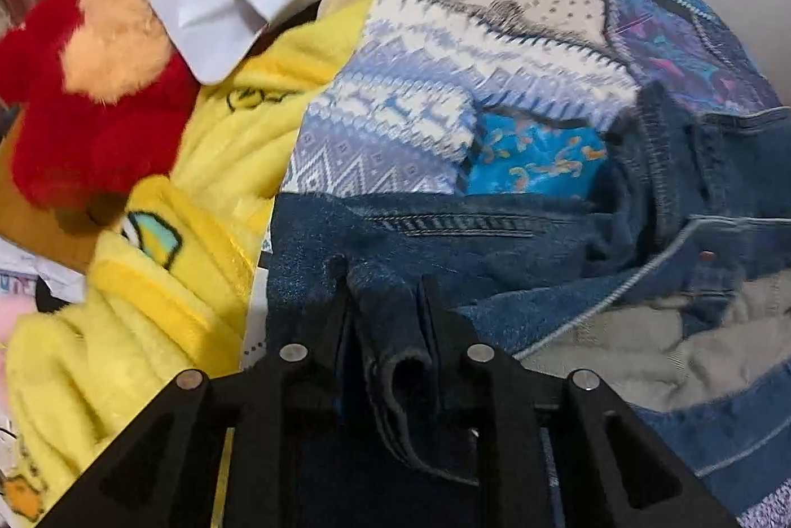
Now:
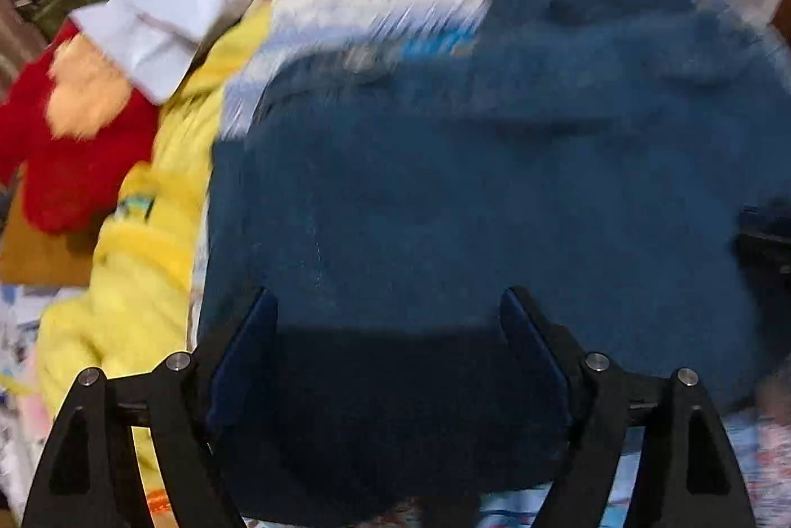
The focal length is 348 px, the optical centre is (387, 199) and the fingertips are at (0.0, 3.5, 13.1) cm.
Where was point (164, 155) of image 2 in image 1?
[193, 158]
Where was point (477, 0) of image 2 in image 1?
[602, 90]
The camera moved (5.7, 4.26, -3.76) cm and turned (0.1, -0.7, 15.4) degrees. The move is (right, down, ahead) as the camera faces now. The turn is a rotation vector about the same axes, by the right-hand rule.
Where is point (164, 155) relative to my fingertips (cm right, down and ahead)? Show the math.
Match in image 1: (193, 158)
Lens distortion: too large to triangulate
Depth by eye ≈ 25.4 cm
Right of the camera ≈ -19.3 cm
Down from the camera ≈ -3.9 cm
From the fingertips = (right, down, depth) − fingertips = (-19.3, -3.9, 25.4) − (0.0, 3.5, 13.1) = (-19.3, -7.4, 12.3) cm
Between the fingers? no
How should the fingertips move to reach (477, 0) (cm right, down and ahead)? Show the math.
Match in image 1: (602, 90)
Lens distortion: too large to triangulate
Depth by eye ≈ 24.4 cm
Right of the camera ≈ 7.3 cm
Down from the camera ≈ -16.2 cm
From the fingertips = (right, down, depth) − fingertips = (7.3, -16.2, 24.4) − (0.0, 3.5, 13.1) = (7.3, -19.7, 11.3) cm
Between the fingers? no
